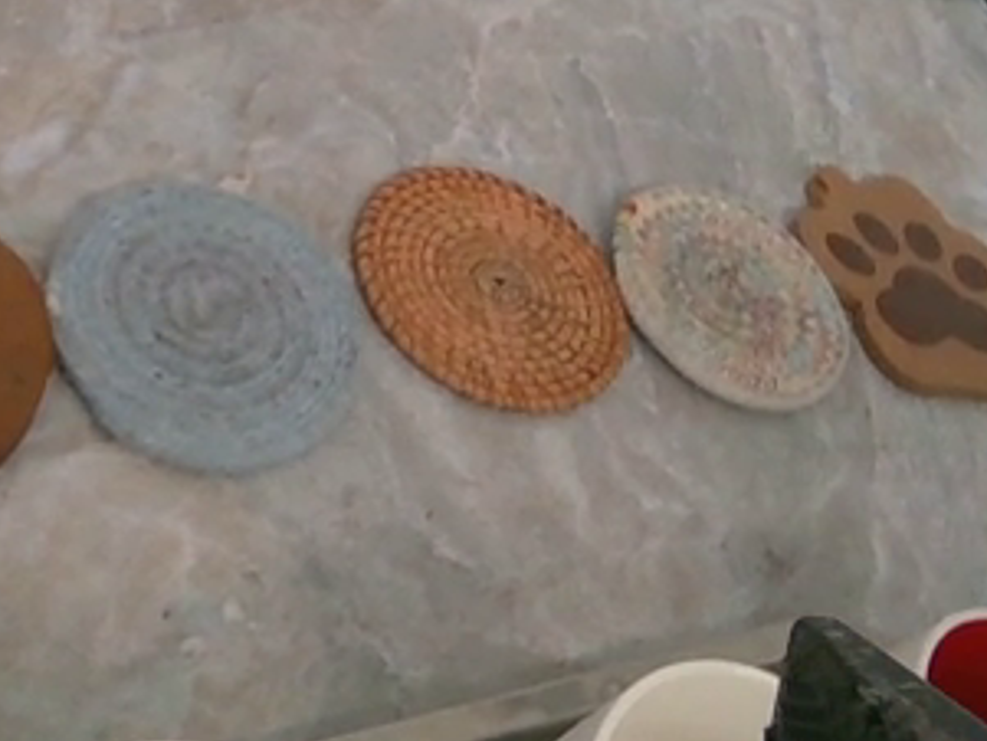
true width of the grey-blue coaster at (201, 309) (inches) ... 3.9
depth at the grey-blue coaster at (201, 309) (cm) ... 40.8
